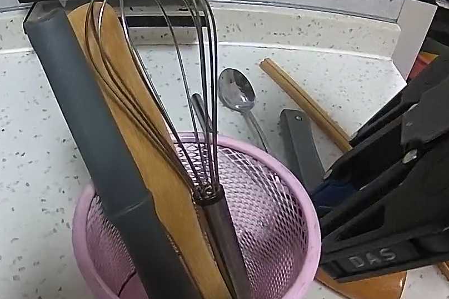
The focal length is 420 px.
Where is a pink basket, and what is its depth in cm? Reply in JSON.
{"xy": [270, 208], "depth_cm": 17.1}
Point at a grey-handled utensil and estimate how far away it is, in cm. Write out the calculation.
Pixel: (125, 200)
Endpoints: (91, 180), (133, 160)
Span in pixels = √((133 - 91)² + (180 - 160)²) = 47 px
Physical span ≈ 1.6 cm
Distance = focal length × physical span / span in pixels = 420 × 1.6 / 47 = 14.3 cm
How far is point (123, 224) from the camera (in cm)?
14.6
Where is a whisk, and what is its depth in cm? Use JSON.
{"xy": [209, 193], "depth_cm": 16.9}
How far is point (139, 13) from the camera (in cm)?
31.5
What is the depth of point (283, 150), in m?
0.302
